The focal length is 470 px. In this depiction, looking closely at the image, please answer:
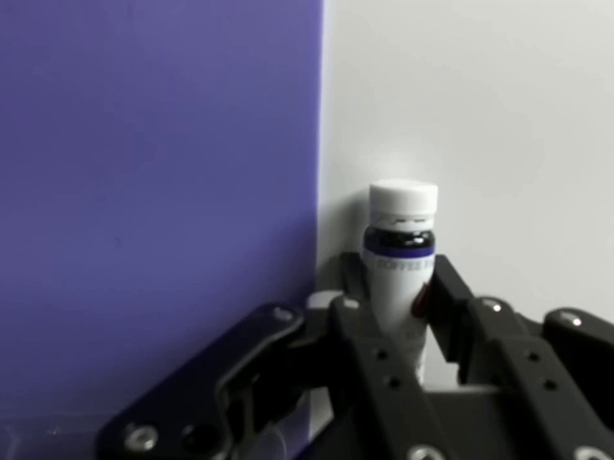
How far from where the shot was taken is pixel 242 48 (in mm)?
150

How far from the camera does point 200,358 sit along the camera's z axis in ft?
0.336

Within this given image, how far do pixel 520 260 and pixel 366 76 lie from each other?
0.317 feet

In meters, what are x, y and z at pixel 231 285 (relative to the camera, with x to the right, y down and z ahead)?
(-0.028, 0.021, 0.175)

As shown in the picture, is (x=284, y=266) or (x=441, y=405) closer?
(x=441, y=405)

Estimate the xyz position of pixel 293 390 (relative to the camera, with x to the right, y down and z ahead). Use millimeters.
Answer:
(-3, 41, 121)

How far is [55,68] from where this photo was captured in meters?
0.145

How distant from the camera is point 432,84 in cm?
16.1

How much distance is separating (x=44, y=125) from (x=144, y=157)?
3.2 centimetres

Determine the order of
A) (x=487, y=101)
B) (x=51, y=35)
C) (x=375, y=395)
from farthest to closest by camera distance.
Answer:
(x=487, y=101), (x=51, y=35), (x=375, y=395)

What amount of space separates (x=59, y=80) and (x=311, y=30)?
80 millimetres

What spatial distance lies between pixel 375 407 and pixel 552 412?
30mm

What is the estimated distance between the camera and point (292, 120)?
15.9 cm

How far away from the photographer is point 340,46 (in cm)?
15.4

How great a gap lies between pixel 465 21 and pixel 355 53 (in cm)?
3.8

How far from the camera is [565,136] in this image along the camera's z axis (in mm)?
173

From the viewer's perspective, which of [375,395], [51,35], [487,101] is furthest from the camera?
[487,101]

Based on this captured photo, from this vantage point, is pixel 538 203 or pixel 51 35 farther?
pixel 538 203

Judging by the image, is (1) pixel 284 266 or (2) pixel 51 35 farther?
(1) pixel 284 266

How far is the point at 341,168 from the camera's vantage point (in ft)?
0.547

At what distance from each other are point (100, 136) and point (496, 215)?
0.144m

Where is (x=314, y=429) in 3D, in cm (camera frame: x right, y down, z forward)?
(0.4, 8.6, 20.3)

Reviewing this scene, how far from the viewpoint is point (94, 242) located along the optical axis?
164 millimetres
